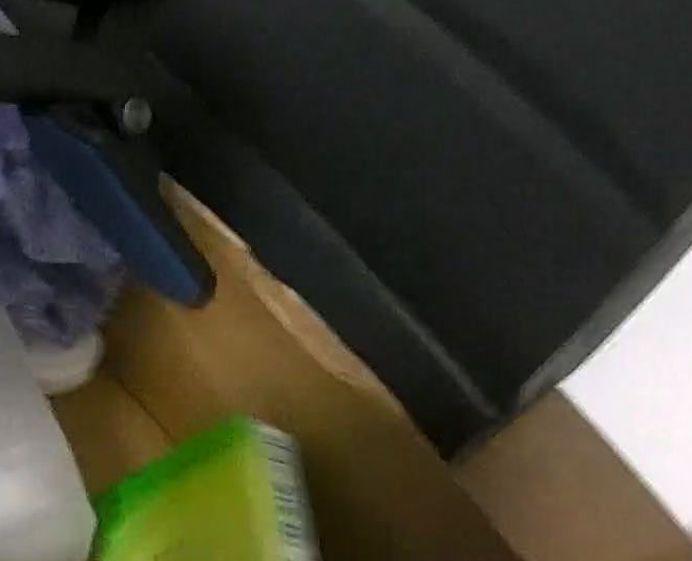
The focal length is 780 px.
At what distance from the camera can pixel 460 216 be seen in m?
0.186

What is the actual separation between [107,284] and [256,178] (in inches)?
1.71

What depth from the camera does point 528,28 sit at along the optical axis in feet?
0.523

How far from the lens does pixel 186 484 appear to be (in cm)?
16.0

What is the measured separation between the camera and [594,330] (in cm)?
18.8

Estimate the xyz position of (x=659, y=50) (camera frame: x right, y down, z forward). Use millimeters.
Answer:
(62, -48, 142)

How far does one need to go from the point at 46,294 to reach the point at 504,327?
0.108 metres

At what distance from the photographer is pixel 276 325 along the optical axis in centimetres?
16.6

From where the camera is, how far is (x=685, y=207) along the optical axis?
0.488 ft

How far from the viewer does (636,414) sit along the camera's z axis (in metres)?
0.314

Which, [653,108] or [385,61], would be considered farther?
[385,61]

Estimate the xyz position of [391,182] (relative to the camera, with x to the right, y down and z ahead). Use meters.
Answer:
(0.011, -0.025, 0.196)

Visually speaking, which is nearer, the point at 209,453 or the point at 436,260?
the point at 209,453

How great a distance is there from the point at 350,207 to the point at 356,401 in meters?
0.065

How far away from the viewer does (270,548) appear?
144 mm

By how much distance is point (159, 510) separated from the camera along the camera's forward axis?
16.1 centimetres

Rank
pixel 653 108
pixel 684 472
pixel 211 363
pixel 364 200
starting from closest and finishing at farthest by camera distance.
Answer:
pixel 653 108 < pixel 211 363 < pixel 364 200 < pixel 684 472

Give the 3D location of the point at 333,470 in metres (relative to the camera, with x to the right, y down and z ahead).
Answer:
(-0.003, 0.042, 0.168)

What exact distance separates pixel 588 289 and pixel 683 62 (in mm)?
56

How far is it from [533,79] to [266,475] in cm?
10.2

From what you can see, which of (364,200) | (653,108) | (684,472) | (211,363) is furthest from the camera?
(684,472)

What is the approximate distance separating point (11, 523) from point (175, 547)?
0.036m

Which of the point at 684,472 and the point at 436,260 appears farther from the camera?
the point at 684,472
